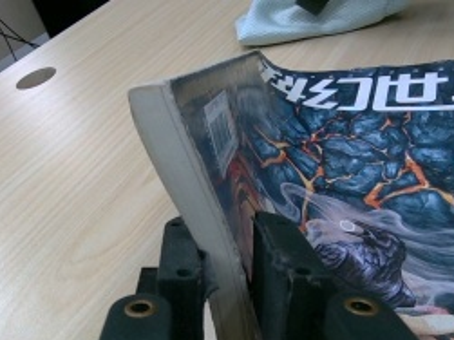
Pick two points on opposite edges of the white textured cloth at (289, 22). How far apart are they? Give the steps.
True size ≈ 12.7 cm
Endpoints: (236, 22), (375, 22)
Size in the image = 375 - 236 = 139 px
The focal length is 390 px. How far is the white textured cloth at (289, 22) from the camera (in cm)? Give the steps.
Depth = focal length × true size / size in the image = 390 × 12.7 / 139 = 35.6 cm
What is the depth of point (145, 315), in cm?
6.9
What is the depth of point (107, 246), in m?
0.229
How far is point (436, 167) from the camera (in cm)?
21.1
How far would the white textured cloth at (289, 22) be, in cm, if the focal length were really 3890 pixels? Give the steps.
Depth = focal length × true size / size in the image = 3890 × 12.7 / 139 = 355.4 cm
